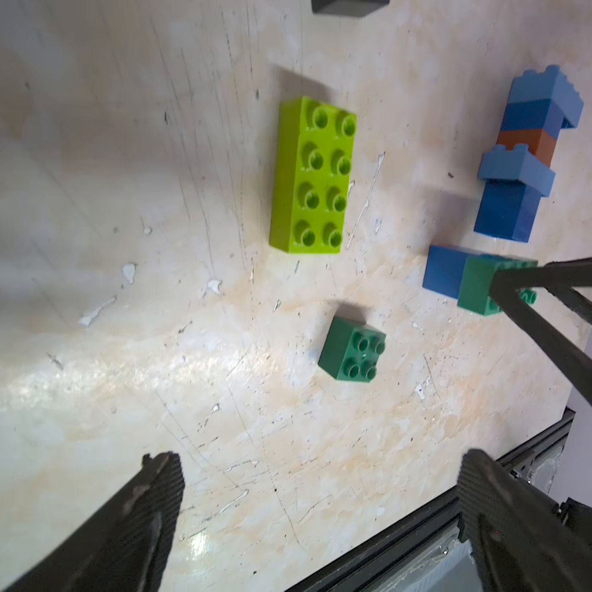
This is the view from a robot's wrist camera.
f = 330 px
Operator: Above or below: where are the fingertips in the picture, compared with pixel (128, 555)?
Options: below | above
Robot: above
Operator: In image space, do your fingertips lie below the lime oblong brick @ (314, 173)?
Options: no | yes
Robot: yes
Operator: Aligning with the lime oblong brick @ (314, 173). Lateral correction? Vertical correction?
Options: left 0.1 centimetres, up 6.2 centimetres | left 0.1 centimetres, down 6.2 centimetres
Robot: left 0.1 centimetres, up 6.2 centimetres
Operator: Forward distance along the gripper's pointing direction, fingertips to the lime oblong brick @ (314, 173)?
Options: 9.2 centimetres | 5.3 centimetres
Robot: 9.2 centimetres
